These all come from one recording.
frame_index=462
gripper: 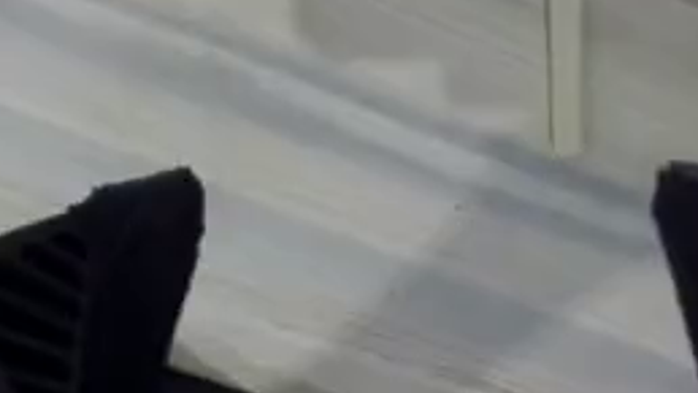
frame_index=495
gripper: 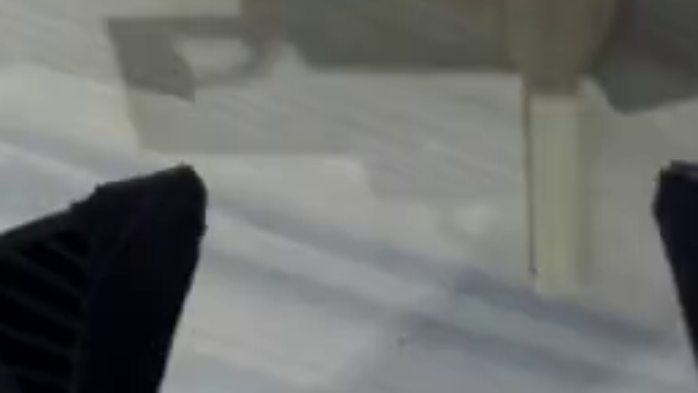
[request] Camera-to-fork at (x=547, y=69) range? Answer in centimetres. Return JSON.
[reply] {"result_cm": 21.2}
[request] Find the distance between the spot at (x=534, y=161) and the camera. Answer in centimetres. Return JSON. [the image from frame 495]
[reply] {"result_cm": 23.2}
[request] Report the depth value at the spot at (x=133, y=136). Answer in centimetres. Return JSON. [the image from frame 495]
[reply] {"result_cm": 24.0}
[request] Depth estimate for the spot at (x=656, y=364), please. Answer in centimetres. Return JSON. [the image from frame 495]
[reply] {"result_cm": 28.5}
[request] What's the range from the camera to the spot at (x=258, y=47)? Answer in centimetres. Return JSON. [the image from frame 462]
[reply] {"result_cm": 36.5}
